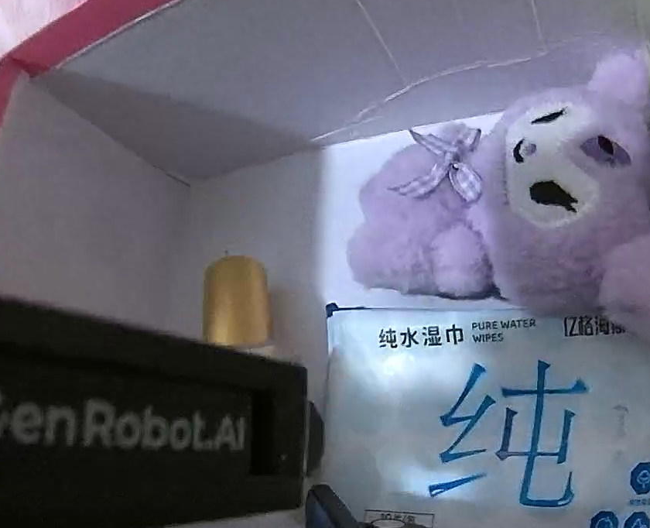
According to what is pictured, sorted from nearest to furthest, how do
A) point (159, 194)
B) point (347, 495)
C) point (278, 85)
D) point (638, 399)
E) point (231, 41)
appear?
1. point (638, 399)
2. point (347, 495)
3. point (231, 41)
4. point (278, 85)
5. point (159, 194)

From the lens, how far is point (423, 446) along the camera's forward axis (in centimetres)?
15.3

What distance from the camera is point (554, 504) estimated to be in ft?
0.426

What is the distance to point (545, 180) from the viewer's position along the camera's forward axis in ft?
0.469

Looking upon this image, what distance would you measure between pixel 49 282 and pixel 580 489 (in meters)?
0.179

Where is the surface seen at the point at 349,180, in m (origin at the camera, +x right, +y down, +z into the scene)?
(0.010, -0.032, 0.222)

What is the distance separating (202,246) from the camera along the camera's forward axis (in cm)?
24.0

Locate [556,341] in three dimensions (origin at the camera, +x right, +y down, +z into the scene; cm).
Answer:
(6.3, 1.8, 14.6)

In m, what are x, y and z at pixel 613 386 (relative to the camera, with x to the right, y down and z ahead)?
(0.076, 0.028, 0.134)

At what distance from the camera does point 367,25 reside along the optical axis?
6.79 inches

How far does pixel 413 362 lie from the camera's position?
16.4 centimetres

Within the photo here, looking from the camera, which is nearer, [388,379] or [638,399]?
[638,399]

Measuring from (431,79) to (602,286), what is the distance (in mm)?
98

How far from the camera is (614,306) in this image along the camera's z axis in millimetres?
125

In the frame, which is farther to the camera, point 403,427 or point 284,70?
point 284,70

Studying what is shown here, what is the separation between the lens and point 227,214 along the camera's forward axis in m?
0.241

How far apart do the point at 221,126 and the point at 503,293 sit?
0.128 meters

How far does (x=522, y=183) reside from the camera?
5.78 inches

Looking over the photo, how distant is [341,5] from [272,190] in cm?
9.1

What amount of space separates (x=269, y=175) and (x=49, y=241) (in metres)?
0.094

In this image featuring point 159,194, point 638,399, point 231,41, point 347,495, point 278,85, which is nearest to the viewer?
point 638,399

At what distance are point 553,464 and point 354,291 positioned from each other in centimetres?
9.2

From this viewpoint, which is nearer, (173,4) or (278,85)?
(173,4)
